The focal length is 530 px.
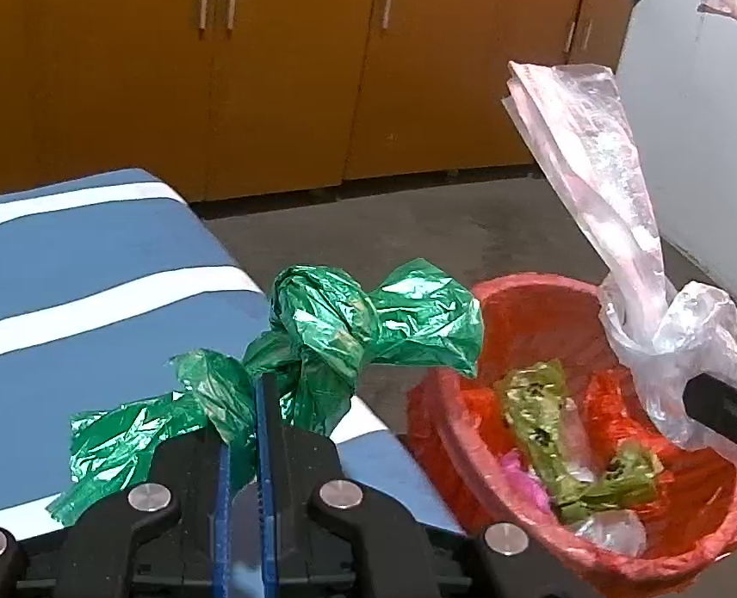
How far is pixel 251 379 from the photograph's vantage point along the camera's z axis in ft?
0.401

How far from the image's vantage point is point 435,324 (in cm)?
14.6

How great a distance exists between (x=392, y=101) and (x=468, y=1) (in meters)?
0.349

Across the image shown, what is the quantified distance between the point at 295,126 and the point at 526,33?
2.552ft

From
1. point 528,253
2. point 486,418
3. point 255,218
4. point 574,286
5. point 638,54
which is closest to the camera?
point 486,418

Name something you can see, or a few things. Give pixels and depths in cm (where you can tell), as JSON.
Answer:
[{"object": "clear bag", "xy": [610, 208]}, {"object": "crumpled green plastic bag", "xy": [325, 342], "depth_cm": 12.8}, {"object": "basket", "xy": [446, 449], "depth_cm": 30.2}]

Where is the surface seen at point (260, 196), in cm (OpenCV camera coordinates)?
(-28.5, -27.4, 137.8)

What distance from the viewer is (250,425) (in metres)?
0.112

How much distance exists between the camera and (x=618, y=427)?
1.329 feet

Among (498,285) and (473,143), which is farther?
(473,143)

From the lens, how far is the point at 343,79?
3.890ft

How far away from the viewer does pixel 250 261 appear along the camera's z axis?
46.22 inches

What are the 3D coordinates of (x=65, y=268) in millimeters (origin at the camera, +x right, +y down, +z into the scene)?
(-206, -19, 320)

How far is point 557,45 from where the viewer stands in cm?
148.6

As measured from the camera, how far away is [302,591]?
6.6 centimetres

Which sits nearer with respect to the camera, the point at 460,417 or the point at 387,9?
the point at 460,417

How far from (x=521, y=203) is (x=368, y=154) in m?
0.592

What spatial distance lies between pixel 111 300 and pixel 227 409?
0.787ft
